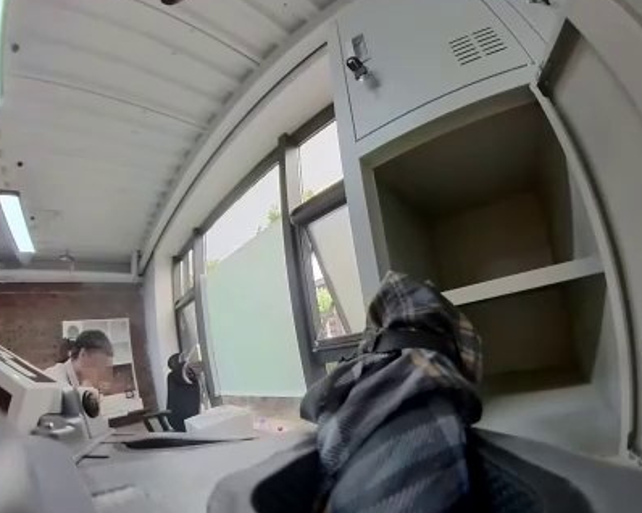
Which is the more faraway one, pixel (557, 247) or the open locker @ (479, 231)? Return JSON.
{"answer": "open locker @ (479, 231)"}

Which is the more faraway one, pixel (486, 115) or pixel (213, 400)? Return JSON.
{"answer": "pixel (213, 400)"}

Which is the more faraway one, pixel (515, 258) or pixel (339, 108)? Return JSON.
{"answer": "pixel (515, 258)"}

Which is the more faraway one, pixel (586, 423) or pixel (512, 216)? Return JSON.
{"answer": "pixel (512, 216)"}

